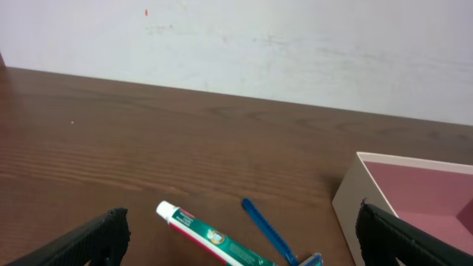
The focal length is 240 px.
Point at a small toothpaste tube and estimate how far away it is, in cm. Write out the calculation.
Location: (235, 255)
Edges: (208, 249), (218, 232)
Apparent size = √((218 - 208)² + (249 - 232)²) = 20 px
Actual size ≈ 2.0 cm
Depth = focal length × actual size / apparent size = 240 × 2.0 / 20 = 24.0 cm
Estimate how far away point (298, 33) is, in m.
0.532
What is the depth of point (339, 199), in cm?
31.7
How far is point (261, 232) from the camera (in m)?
0.285
